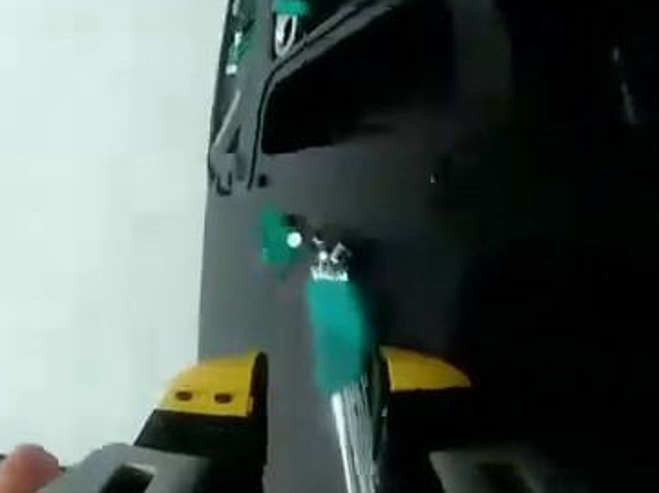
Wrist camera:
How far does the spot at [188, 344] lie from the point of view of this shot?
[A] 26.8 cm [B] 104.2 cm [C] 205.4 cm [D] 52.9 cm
D
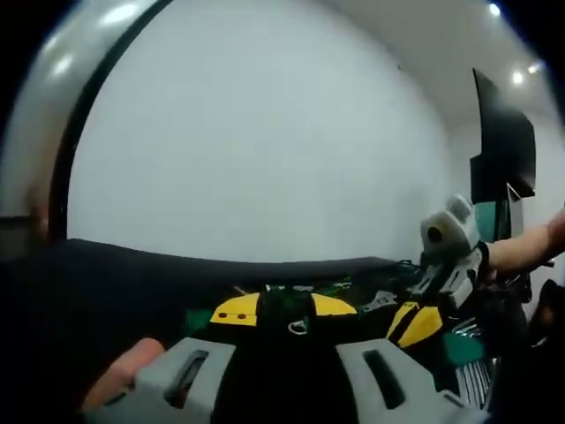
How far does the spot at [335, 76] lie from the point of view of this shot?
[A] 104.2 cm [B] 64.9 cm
B
